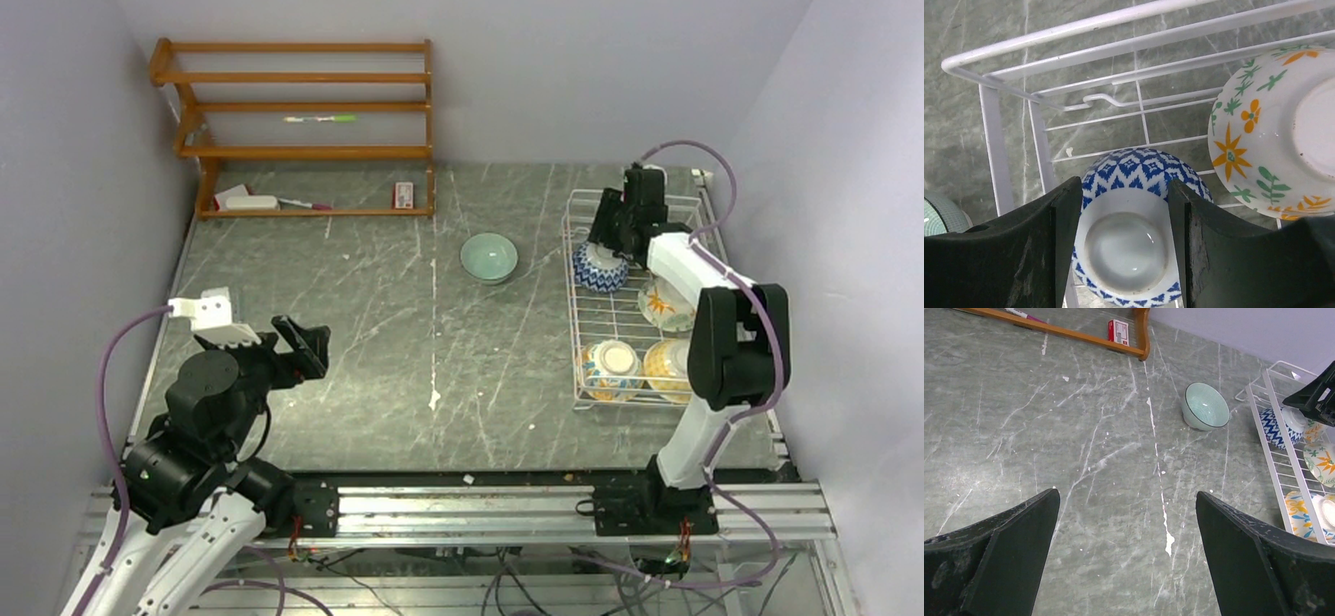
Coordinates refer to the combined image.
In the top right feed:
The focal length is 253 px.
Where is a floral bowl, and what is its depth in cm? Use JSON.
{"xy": [1258, 116], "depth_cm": 14.2}
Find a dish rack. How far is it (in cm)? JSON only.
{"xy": [994, 141], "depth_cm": 14.9}
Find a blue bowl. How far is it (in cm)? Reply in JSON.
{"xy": [1139, 169], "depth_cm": 15.7}
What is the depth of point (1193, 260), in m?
0.09
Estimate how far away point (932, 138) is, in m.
0.28
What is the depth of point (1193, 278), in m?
0.09
